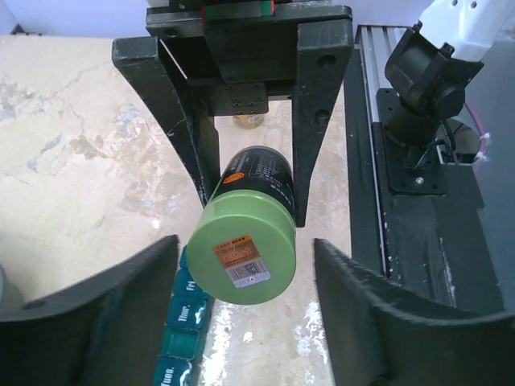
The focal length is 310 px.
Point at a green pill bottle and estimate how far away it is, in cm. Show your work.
Position in the image: (240, 256)
Endpoints: (197, 225), (294, 225)
Span in pixels = 294 - 197 = 97 px
Real span: about 4.6 cm
Distance = focal length * real span / span in pixels = 310 * 4.6 / 97 = 14.7 cm
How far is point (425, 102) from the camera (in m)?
0.343
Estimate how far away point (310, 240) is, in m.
0.374
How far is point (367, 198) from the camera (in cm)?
40.6
